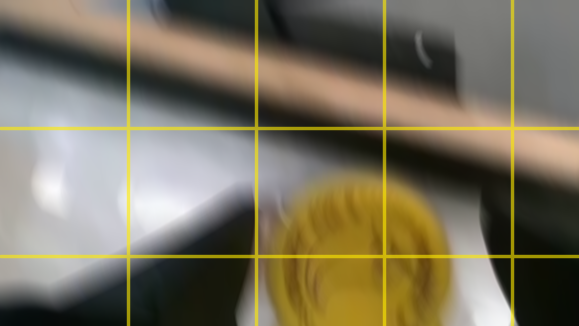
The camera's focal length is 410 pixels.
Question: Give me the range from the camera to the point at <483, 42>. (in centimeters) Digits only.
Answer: 100.3

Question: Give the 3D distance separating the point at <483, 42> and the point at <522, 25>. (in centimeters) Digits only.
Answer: 10.4

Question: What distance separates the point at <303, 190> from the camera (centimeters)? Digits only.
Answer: 22.4

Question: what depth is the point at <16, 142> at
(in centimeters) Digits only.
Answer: 27.2

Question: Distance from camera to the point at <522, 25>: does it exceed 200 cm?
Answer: no

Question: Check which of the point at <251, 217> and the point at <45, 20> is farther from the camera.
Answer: point at <45, 20>

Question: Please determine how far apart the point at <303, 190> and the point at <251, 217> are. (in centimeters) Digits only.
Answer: 12.5

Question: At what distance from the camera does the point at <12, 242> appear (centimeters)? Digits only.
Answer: 26.7

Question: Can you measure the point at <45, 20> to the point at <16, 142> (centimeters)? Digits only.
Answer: 7.6

